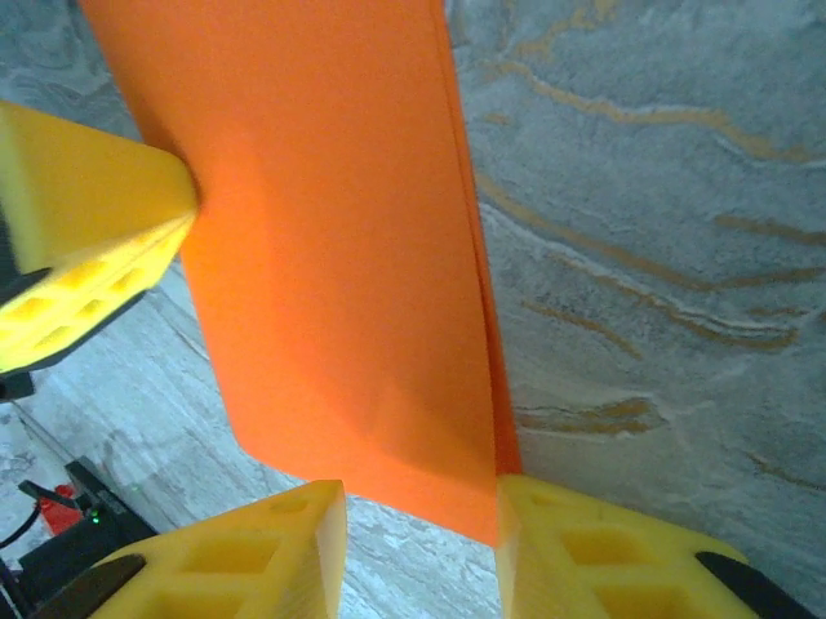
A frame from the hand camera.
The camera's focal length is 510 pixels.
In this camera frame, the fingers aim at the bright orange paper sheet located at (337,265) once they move up.
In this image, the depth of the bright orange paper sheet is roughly 0.10 metres.
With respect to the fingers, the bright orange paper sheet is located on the left.
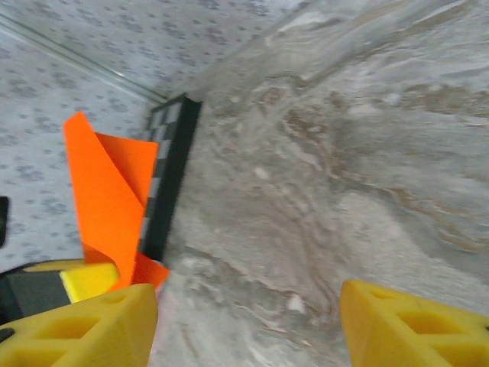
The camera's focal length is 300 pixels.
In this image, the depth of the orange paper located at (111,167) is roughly 0.24 metres.
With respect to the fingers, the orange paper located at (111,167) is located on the left.
